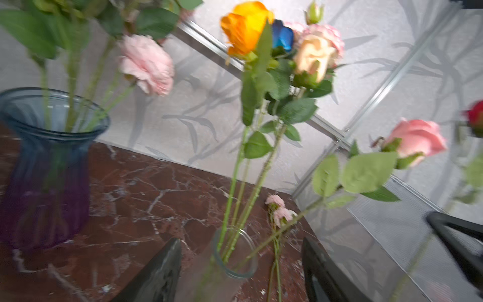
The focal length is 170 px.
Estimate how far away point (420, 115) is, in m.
0.625
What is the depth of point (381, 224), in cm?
60.8
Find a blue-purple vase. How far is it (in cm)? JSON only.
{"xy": [47, 170], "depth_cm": 22.2}
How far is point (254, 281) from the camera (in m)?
0.430
